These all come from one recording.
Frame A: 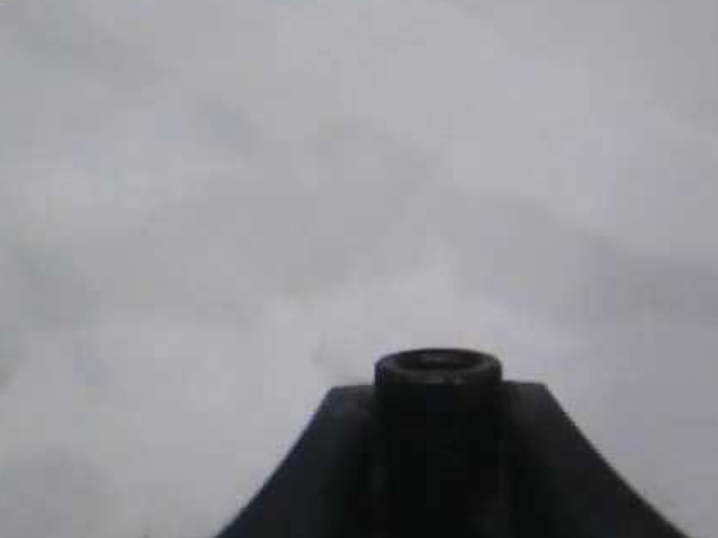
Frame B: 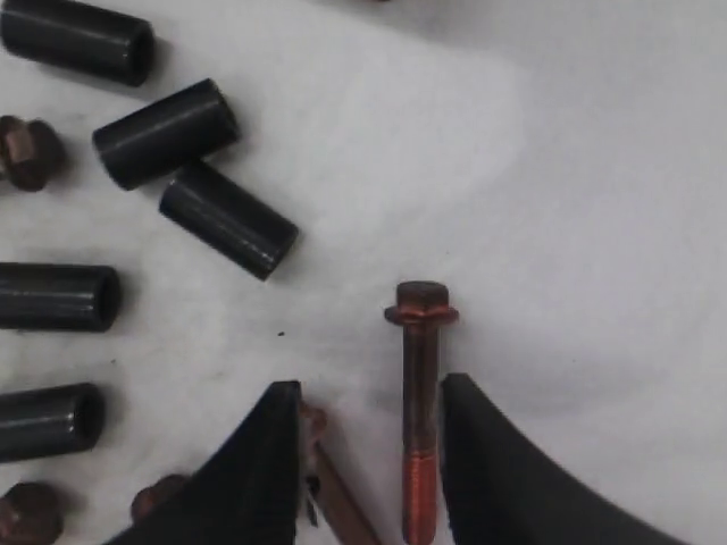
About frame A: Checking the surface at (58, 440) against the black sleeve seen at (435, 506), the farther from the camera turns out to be the surface at (58, 440).
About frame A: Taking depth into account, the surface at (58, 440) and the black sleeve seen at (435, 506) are 30 centimetres apart.
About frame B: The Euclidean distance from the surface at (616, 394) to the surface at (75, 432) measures 14 centimetres.
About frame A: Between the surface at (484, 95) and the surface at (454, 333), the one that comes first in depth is the surface at (454, 333).
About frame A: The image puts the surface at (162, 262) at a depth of 44 centimetres.
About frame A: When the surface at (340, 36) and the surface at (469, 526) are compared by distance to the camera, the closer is the surface at (469, 526).
